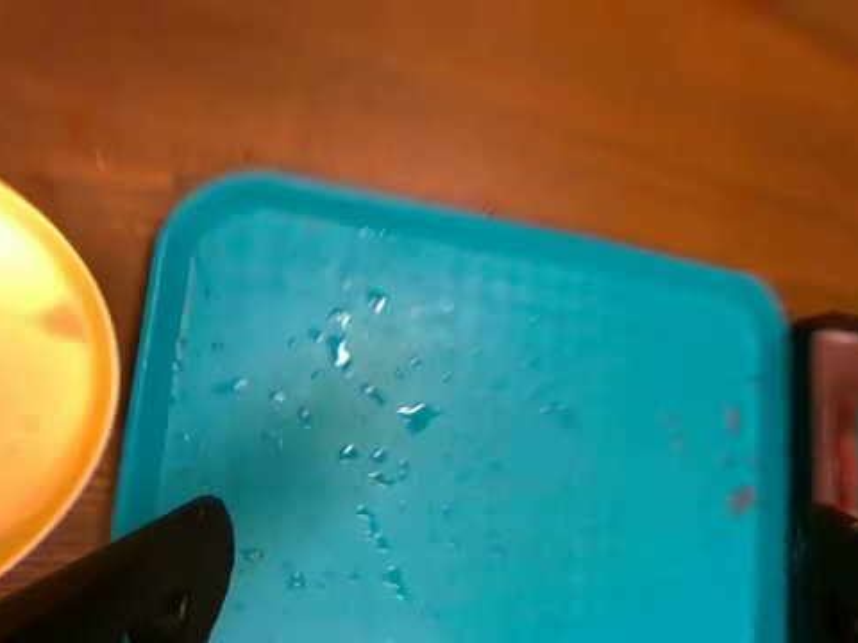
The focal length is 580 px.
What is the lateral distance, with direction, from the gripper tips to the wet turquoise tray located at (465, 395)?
Left: 0.028 metres.
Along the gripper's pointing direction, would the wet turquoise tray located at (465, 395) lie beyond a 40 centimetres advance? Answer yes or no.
No.
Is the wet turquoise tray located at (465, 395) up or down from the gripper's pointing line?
Down.
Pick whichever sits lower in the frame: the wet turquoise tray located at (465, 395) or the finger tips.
The finger tips.
